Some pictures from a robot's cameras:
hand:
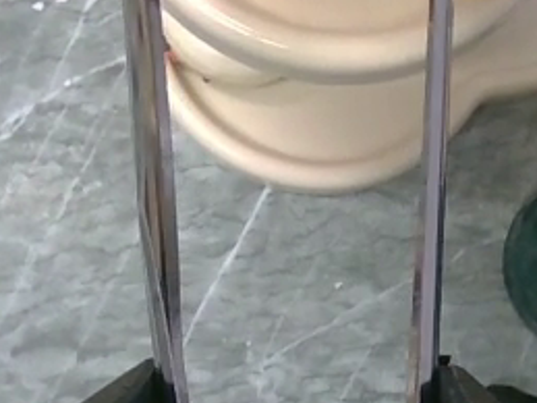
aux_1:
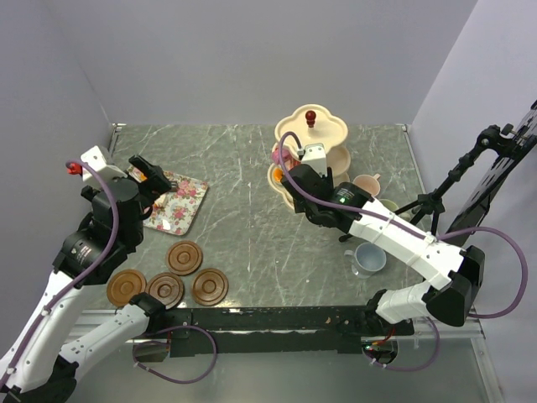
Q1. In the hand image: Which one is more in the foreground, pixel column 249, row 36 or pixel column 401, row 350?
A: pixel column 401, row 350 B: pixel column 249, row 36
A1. B

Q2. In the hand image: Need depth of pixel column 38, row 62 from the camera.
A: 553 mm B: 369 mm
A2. B

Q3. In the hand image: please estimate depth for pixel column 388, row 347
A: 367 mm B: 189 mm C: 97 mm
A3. A

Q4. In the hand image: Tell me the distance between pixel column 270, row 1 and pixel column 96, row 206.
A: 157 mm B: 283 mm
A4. A

